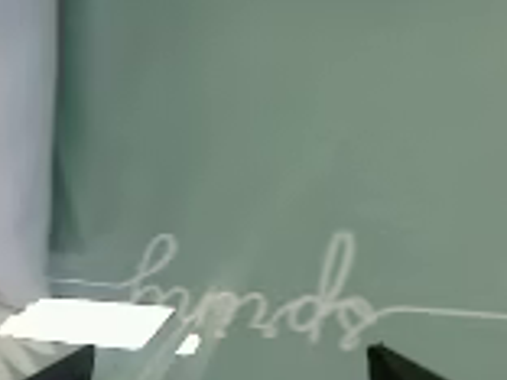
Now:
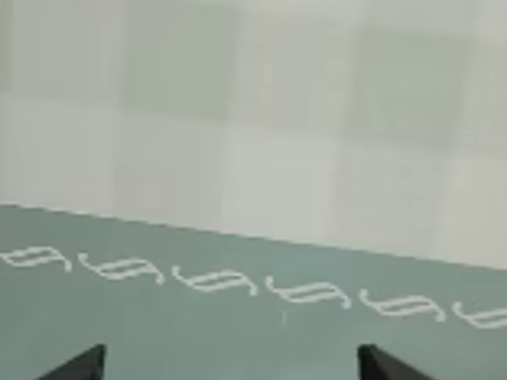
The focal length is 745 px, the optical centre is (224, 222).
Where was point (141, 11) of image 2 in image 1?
out of view
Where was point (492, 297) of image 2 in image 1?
out of view
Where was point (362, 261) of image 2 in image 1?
out of view
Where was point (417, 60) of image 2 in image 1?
out of view
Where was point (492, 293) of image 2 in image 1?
out of view
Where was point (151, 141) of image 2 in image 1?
out of view
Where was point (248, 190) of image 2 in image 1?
out of view
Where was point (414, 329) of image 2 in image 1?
out of view
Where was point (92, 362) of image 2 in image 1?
on the gripper
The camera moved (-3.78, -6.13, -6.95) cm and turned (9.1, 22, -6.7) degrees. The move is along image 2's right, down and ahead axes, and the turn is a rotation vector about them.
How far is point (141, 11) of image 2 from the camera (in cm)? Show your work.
In image 1: out of view, so can't triangulate
Depth ~ 26.3 cm
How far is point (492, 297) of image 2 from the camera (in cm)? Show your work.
In image 1: out of view, so can't triangulate
Depth ~ 28.6 cm
